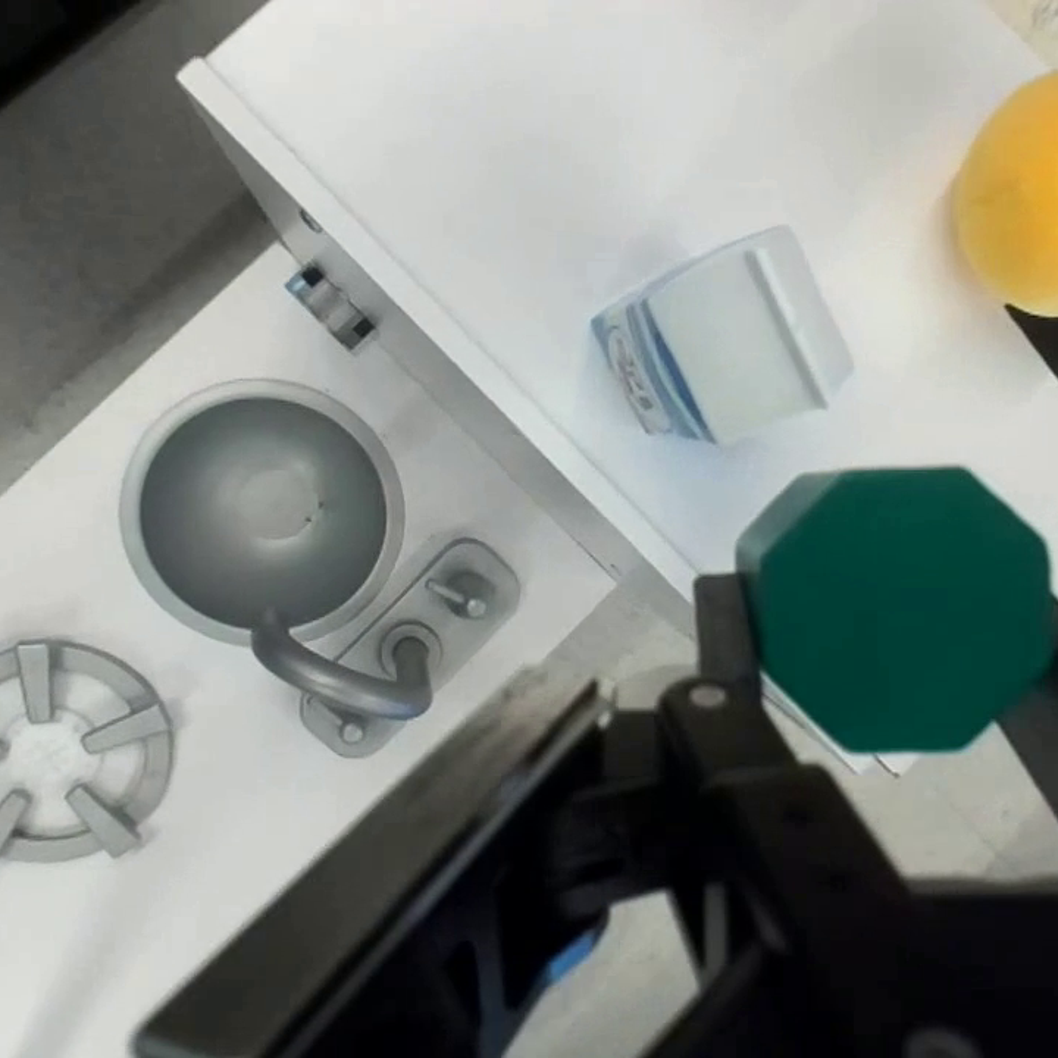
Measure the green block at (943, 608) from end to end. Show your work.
Real size ≈ 4.1 cm
Edges: (751, 614), (1052, 606)
Size in pixels = √((1052 - 751)² + (614 - 606)²) = 301 px
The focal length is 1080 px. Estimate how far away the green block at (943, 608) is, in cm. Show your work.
Distance from the camera = focal length × real size / size in pixels = 1080 × 4.1 / 301 = 14.7 cm
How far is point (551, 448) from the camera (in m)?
0.324
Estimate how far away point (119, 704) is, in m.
0.646
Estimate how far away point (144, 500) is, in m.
0.649
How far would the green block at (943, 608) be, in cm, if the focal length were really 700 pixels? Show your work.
Distance from the camera = focal length × real size / size in pixels = 700 × 4.1 / 301 = 9.5 cm
